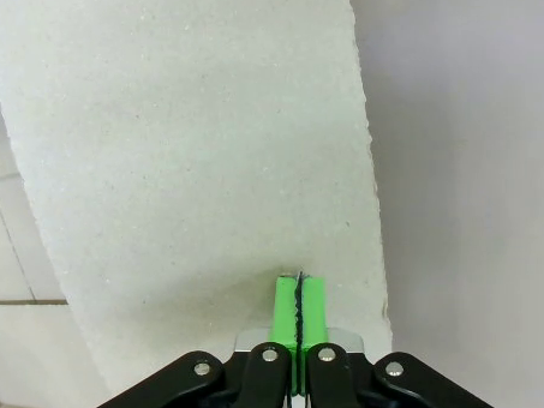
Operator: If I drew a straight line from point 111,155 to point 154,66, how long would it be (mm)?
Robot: Approx. 31 mm.
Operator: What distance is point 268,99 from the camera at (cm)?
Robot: Approx. 12.4 cm.
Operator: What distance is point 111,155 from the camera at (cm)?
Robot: Approx. 12.9 cm.
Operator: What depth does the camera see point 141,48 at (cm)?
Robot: Approx. 11.9 cm.
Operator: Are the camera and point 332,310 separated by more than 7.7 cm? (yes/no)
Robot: Yes.
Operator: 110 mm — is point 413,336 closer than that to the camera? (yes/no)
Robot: No.
